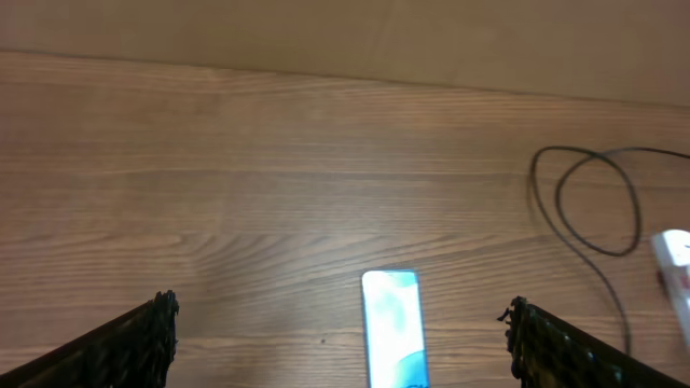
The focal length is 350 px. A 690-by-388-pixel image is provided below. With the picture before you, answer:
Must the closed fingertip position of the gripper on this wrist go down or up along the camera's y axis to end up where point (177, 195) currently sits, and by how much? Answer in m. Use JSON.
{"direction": "up", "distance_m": 0.032}

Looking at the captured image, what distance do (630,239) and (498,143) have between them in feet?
0.868

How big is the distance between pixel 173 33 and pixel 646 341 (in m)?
0.807

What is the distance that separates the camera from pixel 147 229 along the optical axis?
43.6 cm

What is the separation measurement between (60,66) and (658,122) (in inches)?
39.86

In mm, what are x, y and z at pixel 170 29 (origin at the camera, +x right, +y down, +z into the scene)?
(-232, -218, 459)

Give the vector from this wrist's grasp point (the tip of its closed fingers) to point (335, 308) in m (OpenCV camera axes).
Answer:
(-0.012, 0.112, 0.353)

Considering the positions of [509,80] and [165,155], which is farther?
[509,80]

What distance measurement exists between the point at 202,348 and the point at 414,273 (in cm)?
27.9

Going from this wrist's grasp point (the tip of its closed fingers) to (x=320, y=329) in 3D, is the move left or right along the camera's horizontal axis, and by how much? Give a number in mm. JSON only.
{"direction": "left", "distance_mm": 31}

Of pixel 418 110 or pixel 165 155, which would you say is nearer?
pixel 165 155

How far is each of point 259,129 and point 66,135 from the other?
247 millimetres

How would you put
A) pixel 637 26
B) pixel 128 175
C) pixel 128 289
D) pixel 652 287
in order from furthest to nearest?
pixel 652 287 → pixel 637 26 → pixel 128 175 → pixel 128 289

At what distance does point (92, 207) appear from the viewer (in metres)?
0.432

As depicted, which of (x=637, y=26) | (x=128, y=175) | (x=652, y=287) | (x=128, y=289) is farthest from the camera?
(x=652, y=287)

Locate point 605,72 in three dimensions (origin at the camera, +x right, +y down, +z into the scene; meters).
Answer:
(0.436, -0.205, 0.583)

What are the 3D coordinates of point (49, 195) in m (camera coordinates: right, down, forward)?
(-0.366, 0.001, 0.427)

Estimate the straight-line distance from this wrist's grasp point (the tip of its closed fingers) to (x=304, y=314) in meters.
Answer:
0.367

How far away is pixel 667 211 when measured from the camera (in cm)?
60.0

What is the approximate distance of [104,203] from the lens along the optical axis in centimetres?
43.6

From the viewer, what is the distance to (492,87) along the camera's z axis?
24.01 inches

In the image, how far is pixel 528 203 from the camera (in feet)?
1.812

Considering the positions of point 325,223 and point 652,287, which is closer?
point 325,223

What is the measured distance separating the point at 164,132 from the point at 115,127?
0.203 feet

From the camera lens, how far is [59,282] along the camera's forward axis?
400mm

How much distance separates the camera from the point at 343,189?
1.647ft

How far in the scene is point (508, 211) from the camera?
541mm
